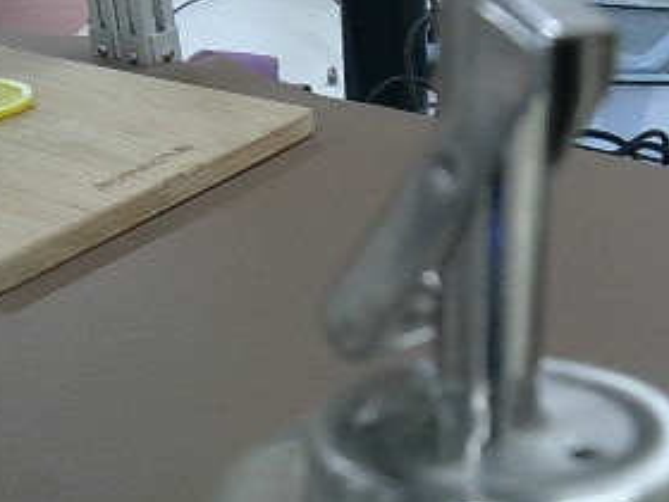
Determine the distance from the point at (663, 429) to the point at (204, 347). I need it in m. Round it.
Answer:
It's about 0.29 m.
Determine the distance from the point at (634, 352) to the point at (622, 493). I need it in m. Round it.
Answer:
It's about 0.26 m.
Determine the distance from the point at (493, 247) to the point at (316, 386). I need it in m. Round it.
Answer:
It's about 0.26 m.
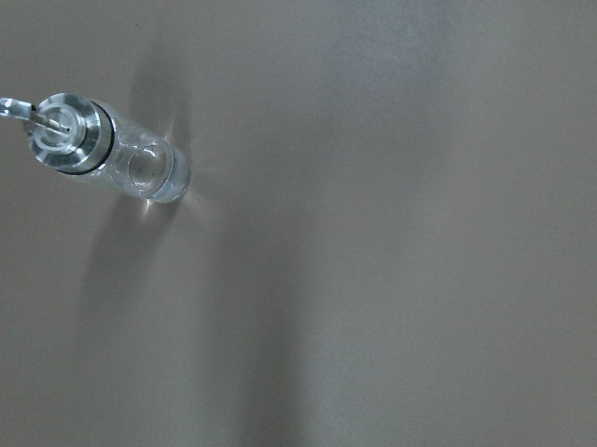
Determine the distance from the point at (420, 318) to the point at (68, 248). I need it in m. Round it.
Answer:
It's about 0.36 m.
Determine the distance from the point at (99, 197) to the point at (37, 65). I need it in m. Round it.
Answer:
It's about 0.16 m.
Determine the distance from the point at (294, 328) to the point at (437, 157). I need it in m. Round it.
Answer:
It's about 0.22 m.
